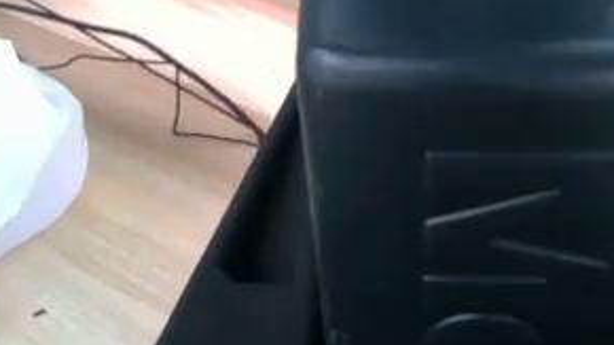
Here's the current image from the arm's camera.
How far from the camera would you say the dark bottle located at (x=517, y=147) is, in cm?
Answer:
5.8 cm
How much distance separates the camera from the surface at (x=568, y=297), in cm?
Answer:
6.8 cm
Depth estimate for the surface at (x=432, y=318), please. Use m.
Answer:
0.072 m
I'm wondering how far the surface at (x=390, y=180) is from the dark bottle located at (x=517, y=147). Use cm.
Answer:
1.2 cm
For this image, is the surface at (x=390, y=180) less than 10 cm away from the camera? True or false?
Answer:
true
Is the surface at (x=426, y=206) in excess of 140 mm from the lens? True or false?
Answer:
false
